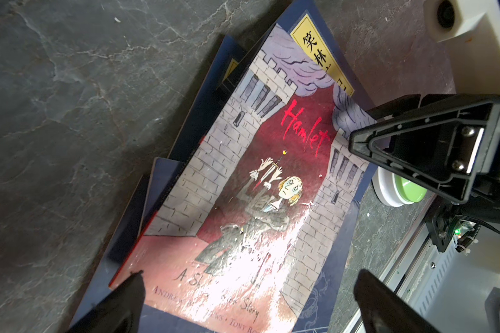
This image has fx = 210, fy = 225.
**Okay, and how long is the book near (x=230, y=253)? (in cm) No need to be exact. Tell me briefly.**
I make the book near (x=230, y=253) about 25 cm.

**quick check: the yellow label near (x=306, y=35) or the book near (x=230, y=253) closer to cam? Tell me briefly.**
The nearer one is the book.

